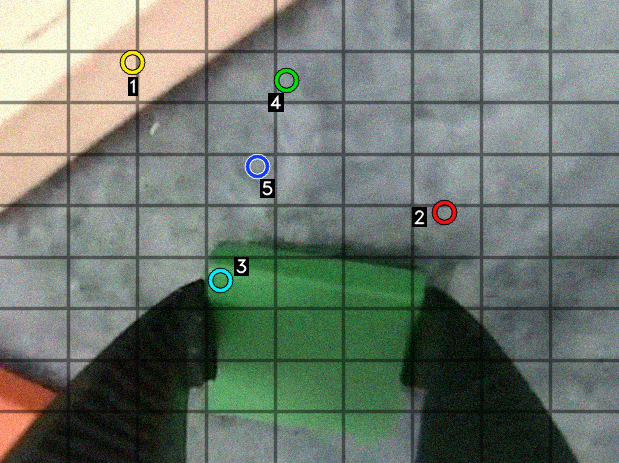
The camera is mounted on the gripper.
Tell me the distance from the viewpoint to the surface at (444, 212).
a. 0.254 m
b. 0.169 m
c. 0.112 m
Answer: c
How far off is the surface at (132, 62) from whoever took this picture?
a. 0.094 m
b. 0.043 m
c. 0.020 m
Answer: a
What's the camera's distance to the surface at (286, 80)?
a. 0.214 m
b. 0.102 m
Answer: b
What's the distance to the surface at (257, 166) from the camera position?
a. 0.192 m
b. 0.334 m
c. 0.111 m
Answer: c
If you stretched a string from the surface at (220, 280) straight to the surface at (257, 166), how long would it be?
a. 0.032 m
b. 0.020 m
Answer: b
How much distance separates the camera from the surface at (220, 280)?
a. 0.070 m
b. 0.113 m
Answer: b
